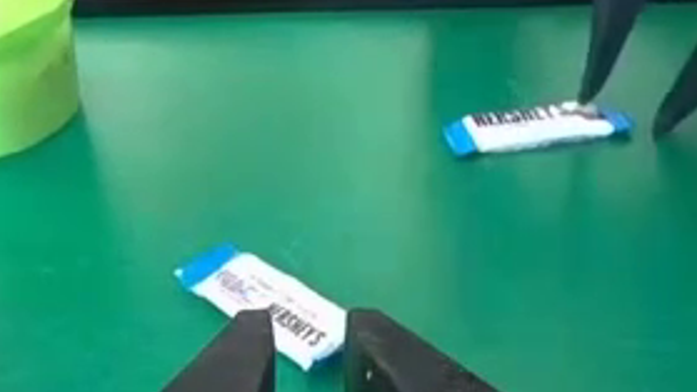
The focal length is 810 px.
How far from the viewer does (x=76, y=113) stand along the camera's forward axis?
49.9cm

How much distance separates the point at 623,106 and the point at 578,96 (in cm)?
2.6

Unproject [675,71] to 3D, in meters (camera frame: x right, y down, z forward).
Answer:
(0.187, -0.072, 0.497)

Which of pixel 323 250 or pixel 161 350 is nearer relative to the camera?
pixel 161 350

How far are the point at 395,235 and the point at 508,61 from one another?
187 millimetres

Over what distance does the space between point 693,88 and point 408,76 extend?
16.0cm

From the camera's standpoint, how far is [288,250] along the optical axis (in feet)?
1.253

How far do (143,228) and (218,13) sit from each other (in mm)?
262

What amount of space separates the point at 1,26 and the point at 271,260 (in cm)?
19.2

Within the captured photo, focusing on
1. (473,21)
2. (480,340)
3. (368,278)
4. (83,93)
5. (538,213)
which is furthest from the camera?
(473,21)

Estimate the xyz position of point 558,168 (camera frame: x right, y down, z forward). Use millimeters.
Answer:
(104, -14, 427)

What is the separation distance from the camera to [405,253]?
1.236ft

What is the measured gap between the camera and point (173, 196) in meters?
0.422

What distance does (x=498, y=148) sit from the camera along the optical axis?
436 millimetres

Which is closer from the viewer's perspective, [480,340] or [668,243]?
[480,340]

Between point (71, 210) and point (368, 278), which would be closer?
point (368, 278)

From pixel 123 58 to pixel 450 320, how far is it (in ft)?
1.086

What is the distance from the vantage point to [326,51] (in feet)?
1.803

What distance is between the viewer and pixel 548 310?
0.344 metres

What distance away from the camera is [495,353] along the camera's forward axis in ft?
1.070

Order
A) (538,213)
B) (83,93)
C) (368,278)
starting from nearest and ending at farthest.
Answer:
1. (368,278)
2. (538,213)
3. (83,93)

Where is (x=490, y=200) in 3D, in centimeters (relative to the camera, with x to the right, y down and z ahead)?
(6.8, 0.3, 40.6)

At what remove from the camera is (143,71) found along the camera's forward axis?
0.542 m
